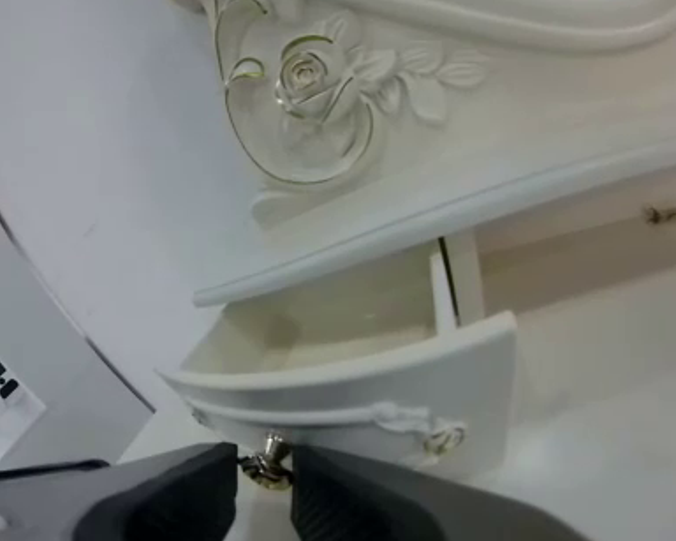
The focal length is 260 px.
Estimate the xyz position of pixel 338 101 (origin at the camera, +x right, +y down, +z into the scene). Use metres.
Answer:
(0.006, -0.129, 0.194)

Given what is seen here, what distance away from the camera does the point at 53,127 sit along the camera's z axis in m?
0.277

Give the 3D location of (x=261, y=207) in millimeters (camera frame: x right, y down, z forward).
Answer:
(-75, -66, 263)

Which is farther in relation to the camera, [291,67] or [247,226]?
[247,226]

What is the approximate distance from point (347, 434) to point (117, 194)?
462mm

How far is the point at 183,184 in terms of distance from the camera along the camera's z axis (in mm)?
305

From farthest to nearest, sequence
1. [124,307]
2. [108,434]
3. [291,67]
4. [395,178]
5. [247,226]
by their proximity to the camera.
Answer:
[108,434]
[124,307]
[247,226]
[395,178]
[291,67]

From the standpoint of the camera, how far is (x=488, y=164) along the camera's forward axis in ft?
0.696

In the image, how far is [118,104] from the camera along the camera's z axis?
259mm

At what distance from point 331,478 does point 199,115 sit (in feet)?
1.139

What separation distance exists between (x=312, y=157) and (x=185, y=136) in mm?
172

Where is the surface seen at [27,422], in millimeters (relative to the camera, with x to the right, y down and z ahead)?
(-845, 401, 333)

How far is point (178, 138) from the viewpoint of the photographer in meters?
0.277

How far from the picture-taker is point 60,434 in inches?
16.08

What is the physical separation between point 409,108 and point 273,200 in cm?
14.2

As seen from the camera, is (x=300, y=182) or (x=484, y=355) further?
(x=300, y=182)

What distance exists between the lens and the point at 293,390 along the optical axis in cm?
9.0

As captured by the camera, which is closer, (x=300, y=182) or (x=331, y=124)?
(x=331, y=124)

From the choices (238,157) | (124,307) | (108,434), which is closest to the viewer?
(238,157)

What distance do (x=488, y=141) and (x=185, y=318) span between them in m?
0.489

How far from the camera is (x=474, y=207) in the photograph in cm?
10.8

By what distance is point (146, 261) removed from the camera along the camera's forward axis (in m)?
0.379

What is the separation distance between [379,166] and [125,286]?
1.665ft
